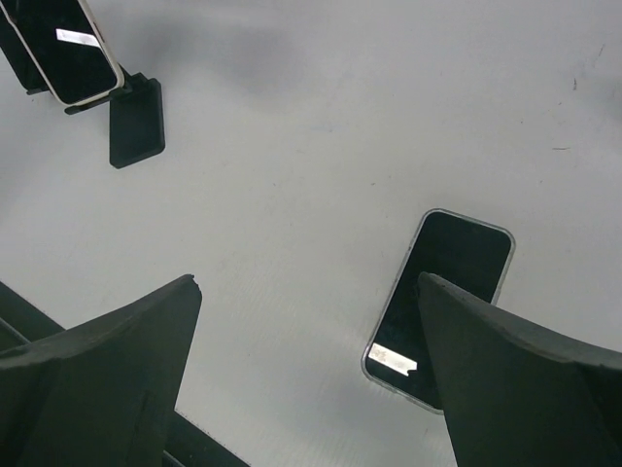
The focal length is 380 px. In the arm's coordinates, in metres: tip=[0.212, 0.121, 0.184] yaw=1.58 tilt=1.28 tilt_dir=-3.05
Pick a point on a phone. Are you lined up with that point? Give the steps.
Phone: pixel (59, 34)
Where the gripper would land if lowered straight down: (367, 338)
Offset right in the picture ≈ -0.270 m
Offset up in the picture ≈ 0.284 m
Picture right, in the arm's axes = (cos(yaw), sin(yaw)) = (cos(1.58), sin(1.58)) = (-0.009, 1.000)
Picture up, in the arm's axes = (-sin(yaw), cos(yaw)) = (-1.000, -0.009)
Move = offset right × picture right + offset up × picture up = -0.270 × (-0.009, 1.000) + 0.284 × (-1.000, -0.009) = (-0.282, -0.273) m
Target = tip + move = (0.212, 0.121) + (-0.282, -0.273) = (-0.070, -0.152) m
Length of the move = √((-0.282)² + (-0.273)²) = 0.392 m
Lined up (within 0.02 m)? 0.392 ≥ 0.02, so no
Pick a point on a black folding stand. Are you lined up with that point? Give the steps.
Black folding stand: pixel (137, 114)
Where the gripper would land if lowered straight down: (367, 338)
Offset right in the picture ≈ -0.264 m
Offset up in the picture ≈ 0.272 m
Picture right, in the arm's axes = (cos(yaw), sin(yaw)) = (cos(1.58), sin(1.58)) = (-0.009, 1.000)
Picture up, in the arm's axes = (-sin(yaw), cos(yaw)) = (-1.000, -0.009)
Move = offset right × picture right + offset up × picture up = -0.264 × (-0.009, 1.000) + 0.272 × (-1.000, -0.009) = (-0.270, -0.266) m
Target = tip + move = (0.212, 0.121) + (-0.270, -0.266) = (-0.058, -0.145) m
Length of the move = √((-0.270)² + (-0.266)²) = 0.379 m
Lined up (within 0.02 m)? 0.379 ≥ 0.02, so no
